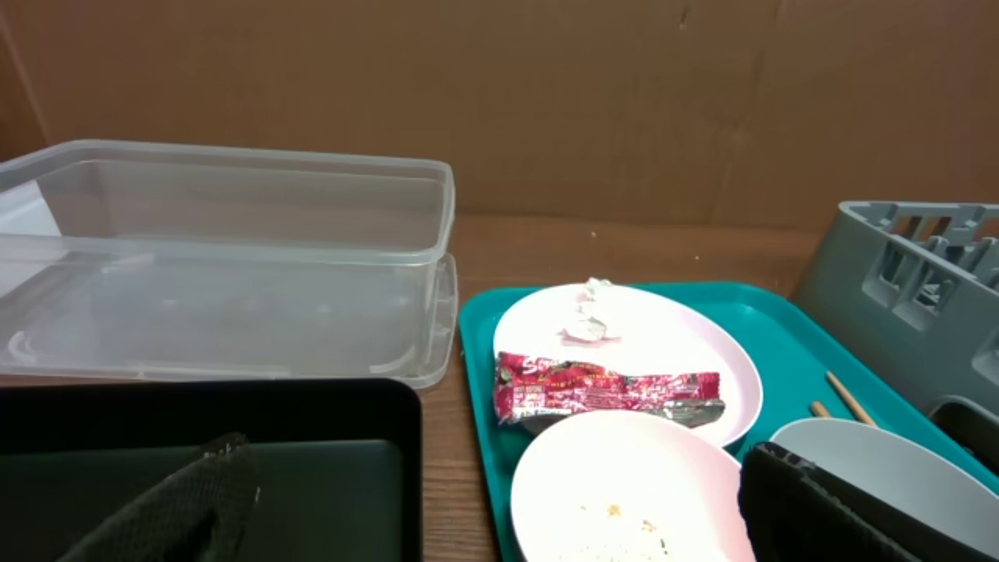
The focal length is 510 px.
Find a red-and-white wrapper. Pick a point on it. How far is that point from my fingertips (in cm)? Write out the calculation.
Where the fingertips would meet: at (496, 461), depth ≈ 9.5 cm
Red-and-white wrapper: at (547, 387), depth ≈ 29.3 cm
Forward = object depth - fingertip depth = 29.3 - 9.5 = 19.8 cm
Right of the fingertips ≈ 2.7 cm
Down from the fingertips ≈ 2.7 cm
Distance = sqrt(forward^2 + right^2 + down^2) = sqrt(19.8^2 + 2.7^2 + 2.7^2) = 20.2 cm
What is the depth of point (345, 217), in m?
0.461
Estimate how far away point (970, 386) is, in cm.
33.2
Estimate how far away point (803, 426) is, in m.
0.276
